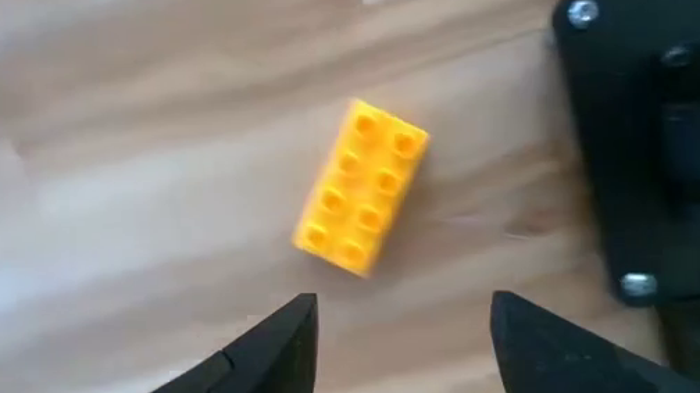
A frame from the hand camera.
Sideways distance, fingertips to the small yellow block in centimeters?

1.0 centimetres to the left

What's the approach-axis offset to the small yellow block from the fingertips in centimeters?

8.0 centimetres

